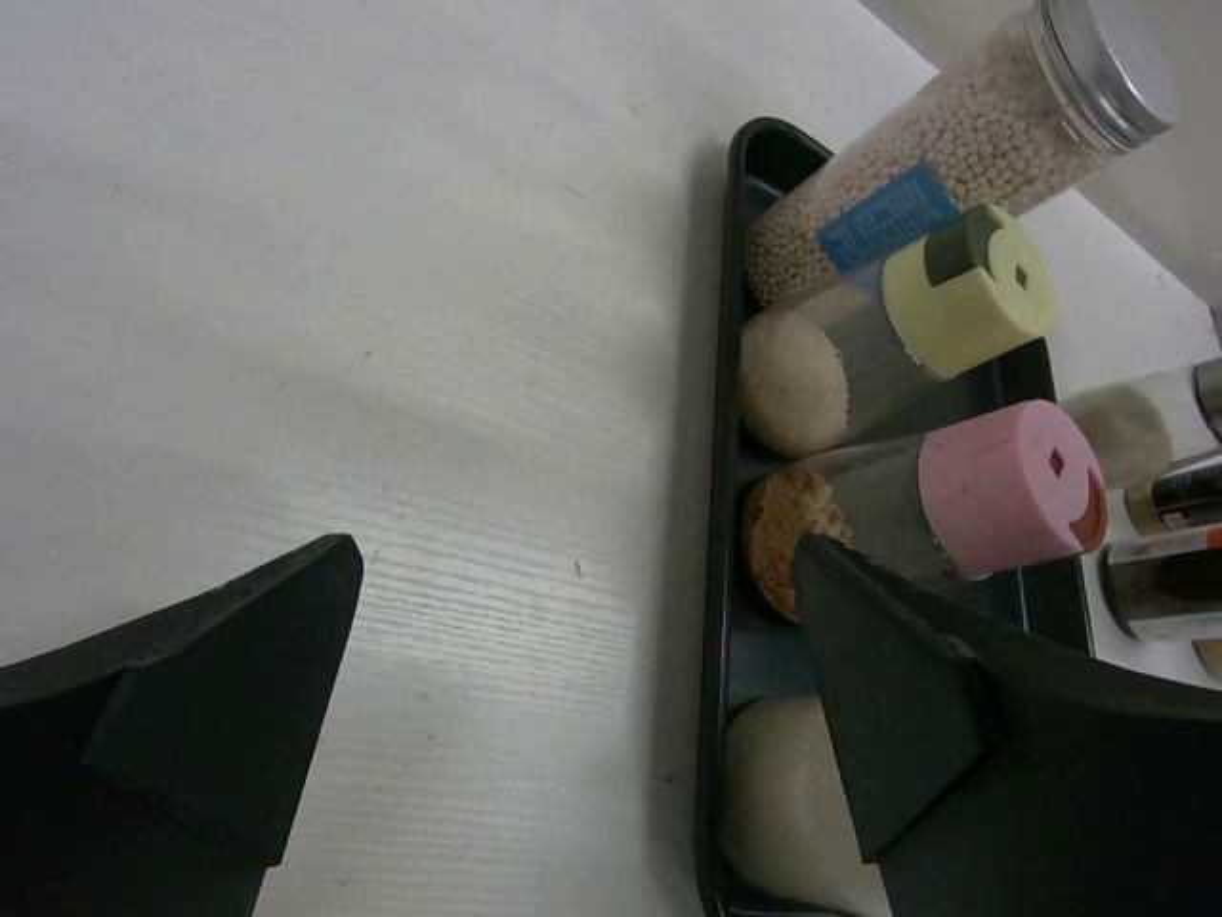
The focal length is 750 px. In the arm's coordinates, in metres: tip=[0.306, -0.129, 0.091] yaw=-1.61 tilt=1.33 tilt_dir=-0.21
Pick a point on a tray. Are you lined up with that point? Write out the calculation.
Tray: pixel (724, 574)
Spot straight below the gripper: (422, 619)
Gap right in the picture ≈ 0.095 m
Gap up in the picture ≈ 0.021 m
Picture right, in the arm's axes = (cos(yaw), sin(yaw)) = (cos(-1.61), sin(-1.61)) = (-0.039, -0.999)
Picture up, in the arm's axes = (-sin(yaw), cos(yaw)) = (0.999, -0.039)
Move = gap right · picture right + gap up · picture up = 0.095 · (-0.039, -0.999) + 0.021 · (0.999, -0.039) = (0.017, -0.096) m
New position = tip + move = (0.306, -0.129) + (0.017, -0.096) = (0.323, -0.225) m
Length of the move = √(0.017² + (-0.096)²) = 0.097 m
Lined up (within 0.02 m)? 0.097 ≥ 0.02, so no
